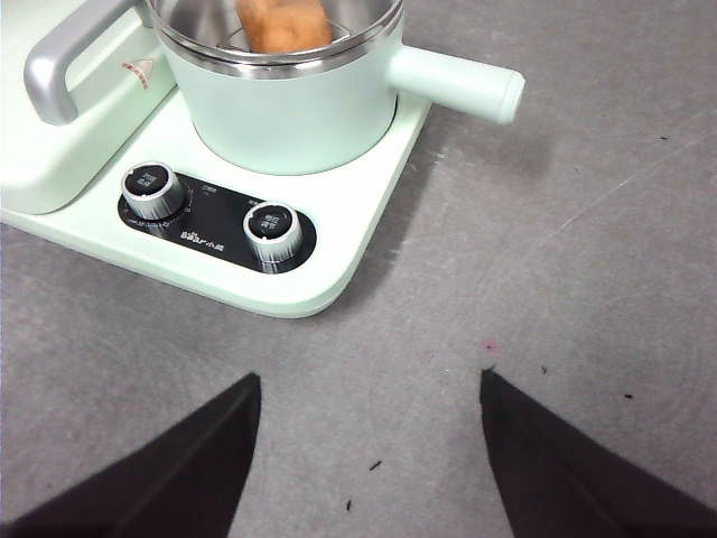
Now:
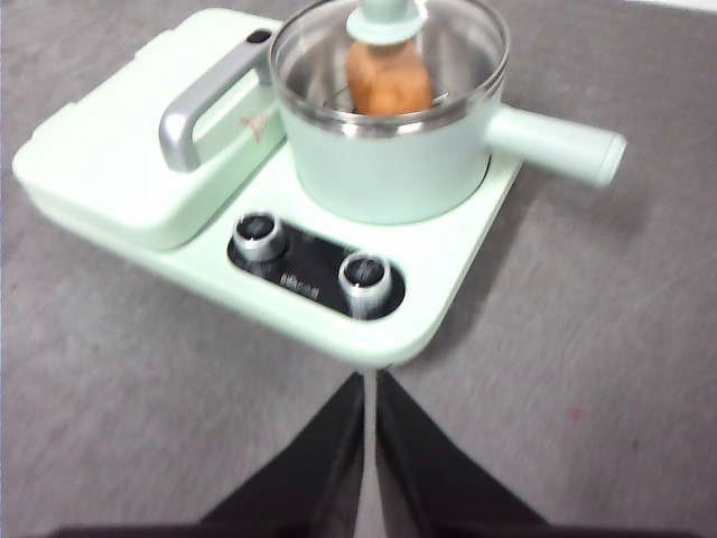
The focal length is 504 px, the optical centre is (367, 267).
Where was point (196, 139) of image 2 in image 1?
[72, 87]
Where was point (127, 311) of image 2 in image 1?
[13, 283]
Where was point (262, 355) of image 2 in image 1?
[171, 319]
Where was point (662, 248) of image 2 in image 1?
[564, 185]
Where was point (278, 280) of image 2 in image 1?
[178, 238]
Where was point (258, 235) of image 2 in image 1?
[150, 191]
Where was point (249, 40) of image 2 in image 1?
out of view
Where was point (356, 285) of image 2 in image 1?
[263, 238]
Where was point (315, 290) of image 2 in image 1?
[219, 247]
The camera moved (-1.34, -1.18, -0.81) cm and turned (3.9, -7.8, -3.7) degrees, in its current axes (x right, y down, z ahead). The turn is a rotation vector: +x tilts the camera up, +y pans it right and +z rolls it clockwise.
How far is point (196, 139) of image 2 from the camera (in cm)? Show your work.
In image 1: (72, 87)
Lens distortion: small
Corrected for the turn = (72, 87) rotated by (-3.9, 7.8, 3.7) degrees = (173, 120)
Disparity in x = 173 − 196 = -23 px
Pixels from centre = 173 − 367 = -194 px
Depth = (focal length × move right − pixels from centre × move ahead) / disparity = (504 × (-1.34) − (-194) × (-0.81)) / (-23) = (-675.36 − 157.14) / (-23) = -832.5 / (-23) = 36.2 cm
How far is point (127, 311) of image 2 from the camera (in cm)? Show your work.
In image 1: (13, 283)
Lens distortion: small
Corrected for the turn = (13, 283) rotated by (-3.9, 7.8, 3.7) degrees = (105, 296)
Disparity in x = 105 − 127 = -22 px
Pixels from centre = 105 − 367 = -262 px
Depth = (focal length × move right − pixels from centre × move ahead) / disparity = (504 × (-1.34) − (-262) × (-0.81)) / (-22) = (-675.36 − 212.22) / (-22) = -887.58 / (-22) = 40.3 cm
